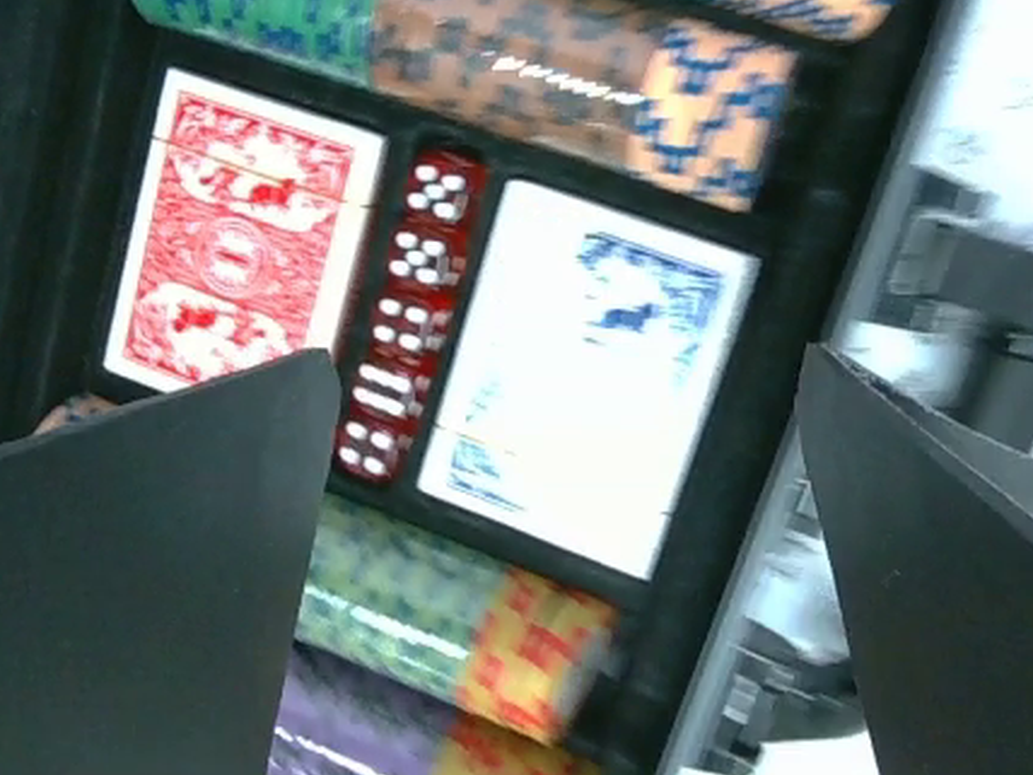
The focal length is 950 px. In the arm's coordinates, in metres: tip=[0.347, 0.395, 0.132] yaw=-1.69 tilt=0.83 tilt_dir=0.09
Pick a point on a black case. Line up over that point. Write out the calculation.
Black case: at (32, 56)
Spot straight below the gripper: (648, 305)
Error right in the picture ≈ -0.152 m
Error up in the picture ≈ 0.064 m
Picture right, in the arm's axes = (cos(yaw), sin(yaw)) = (cos(-1.69), sin(-1.69)) = (-0.119, -0.993)
Picture up, in the arm's axes = (-sin(yaw), cos(yaw)) = (0.993, -0.119)
Move = error right · picture right + error up · picture up = -0.152 · (-0.119, -0.993) + 0.064 · (0.993, -0.119) = (0.082, 0.143) m
Goal = tip + move = (0.347, 0.395) + (0.082, 0.143) = (0.429, 0.538) m
Length of the move = √(0.082² + 0.143²) = 0.165 m
Lined up before moving (within 0.02 m)? 0.165 ≥ 0.02, so no
